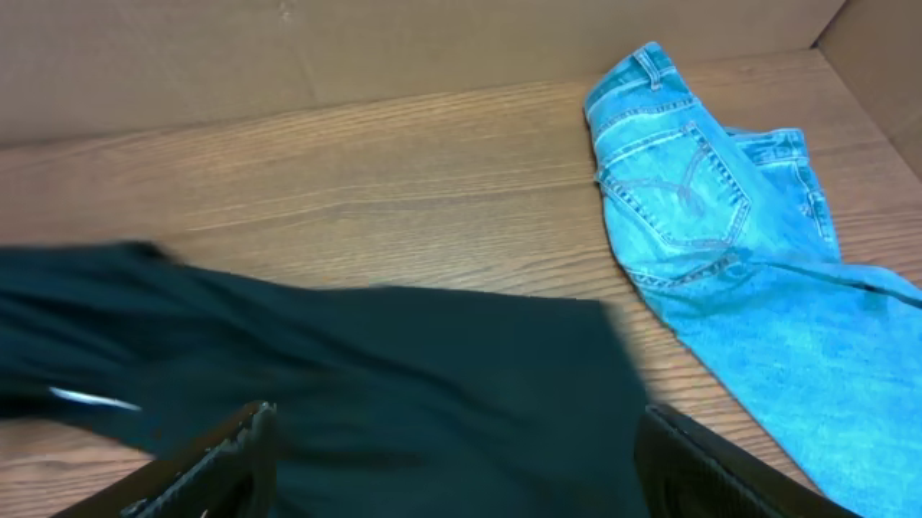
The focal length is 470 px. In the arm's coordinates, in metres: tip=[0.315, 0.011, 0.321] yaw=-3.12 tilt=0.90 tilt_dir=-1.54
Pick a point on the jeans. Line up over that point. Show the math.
Jeans: pixel (798, 323)
Where the gripper would land: (461, 479)
Gap right in the image ≈ 0.303 m
Gap up in the image ≈ 0.128 m
Image right, in the arm's axes = (cos(yaw), sin(yaw)) = (cos(-3.12), sin(-3.12)) = (-1.000, -0.022)
Image up, in the arm's axes = (-sin(yaw), cos(yaw)) = (0.022, -1.000)
Move = gap right × image right + gap up × image up = 0.303 × (-1.000, -0.022) + 0.128 × (0.022, -1.000) = (-0.300, -0.135) m
New position = tip + move = (0.315, 0.011) + (-0.300, -0.135) = (0.015, -0.124) m
Length of the move = √((-0.300)² + (-0.135)²) = 0.329 m
Lined up to begin with (within 0.02 m)? 0.329 ≥ 0.02, so no
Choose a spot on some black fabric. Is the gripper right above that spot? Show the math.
Black fabric: pixel (458, 396)
Where the gripper would land: (461, 479)
Gap right in the image ≈ -0.003 m
Gap up in the image ≈ 0.067 m
Image right, in the arm's axes = (cos(yaw), sin(yaw)) = (cos(-3.12), sin(-3.12)) = (-1.000, -0.022)
Image up, in the arm's axes = (-sin(yaw), cos(yaw)) = (0.022, -1.000)
Move = gap right × image right + gap up × image up = -0.003 × (-1.000, -0.022) + 0.067 × (0.022, -1.000) = (0.004, -0.067) m
New position = tip + move = (0.315, 0.011) + (0.004, -0.067) = (0.319, -0.056) m
Length of the move = √(0.004² + (-0.067)²) = 0.067 m
Lined up (within 0.02 m)? 0.067 ≥ 0.02, so no
